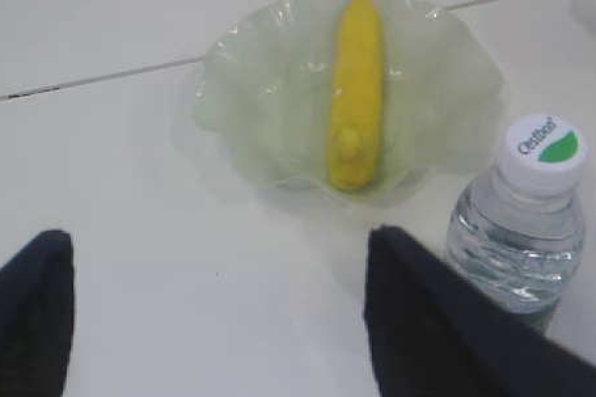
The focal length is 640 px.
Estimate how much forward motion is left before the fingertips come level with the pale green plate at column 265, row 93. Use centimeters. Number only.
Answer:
40.6
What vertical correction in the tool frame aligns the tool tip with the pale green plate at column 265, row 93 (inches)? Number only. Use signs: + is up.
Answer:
-4.3
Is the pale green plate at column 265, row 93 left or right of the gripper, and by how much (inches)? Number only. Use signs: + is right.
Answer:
1.7
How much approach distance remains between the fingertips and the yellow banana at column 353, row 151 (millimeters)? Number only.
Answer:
258
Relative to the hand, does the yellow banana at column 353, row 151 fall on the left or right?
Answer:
right
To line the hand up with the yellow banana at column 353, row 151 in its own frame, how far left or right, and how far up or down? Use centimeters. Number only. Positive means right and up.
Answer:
8.5, -9.1
